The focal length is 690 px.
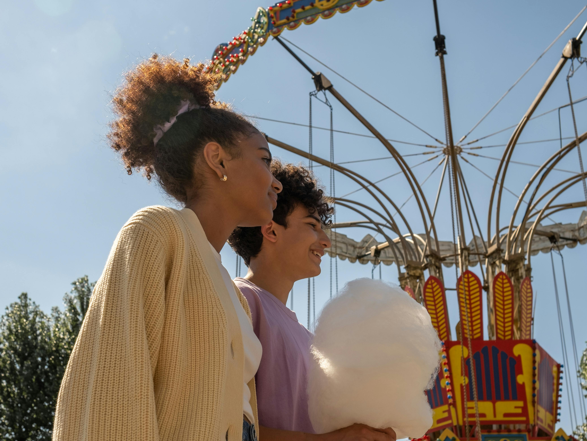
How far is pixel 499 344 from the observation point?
752cm

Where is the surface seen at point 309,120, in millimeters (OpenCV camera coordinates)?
(196, -1207, 8320)

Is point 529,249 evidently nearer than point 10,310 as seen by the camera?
Yes

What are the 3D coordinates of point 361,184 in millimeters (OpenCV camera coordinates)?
(881, -474, 9014)

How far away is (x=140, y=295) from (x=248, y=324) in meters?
0.45

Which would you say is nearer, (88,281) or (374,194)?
(374,194)

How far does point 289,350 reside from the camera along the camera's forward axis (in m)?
2.19

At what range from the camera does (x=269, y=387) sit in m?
2.07

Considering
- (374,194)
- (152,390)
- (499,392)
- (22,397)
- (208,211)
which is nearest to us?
(152,390)

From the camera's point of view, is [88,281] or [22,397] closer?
[22,397]

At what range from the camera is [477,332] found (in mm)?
7818

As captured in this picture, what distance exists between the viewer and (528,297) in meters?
8.21

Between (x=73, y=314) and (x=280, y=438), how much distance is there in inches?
648

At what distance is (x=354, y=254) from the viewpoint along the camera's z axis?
1296 centimetres

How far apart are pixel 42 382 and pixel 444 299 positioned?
1133 cm

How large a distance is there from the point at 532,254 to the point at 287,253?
1193cm

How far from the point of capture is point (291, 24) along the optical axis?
25.6ft

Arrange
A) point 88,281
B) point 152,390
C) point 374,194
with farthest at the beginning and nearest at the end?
point 88,281, point 374,194, point 152,390

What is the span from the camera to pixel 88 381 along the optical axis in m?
1.27

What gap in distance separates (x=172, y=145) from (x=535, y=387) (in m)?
6.60

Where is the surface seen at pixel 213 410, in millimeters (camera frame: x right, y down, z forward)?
(-160, 380, 1372)

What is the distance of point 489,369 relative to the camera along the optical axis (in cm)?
745

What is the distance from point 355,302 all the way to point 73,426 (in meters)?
0.93
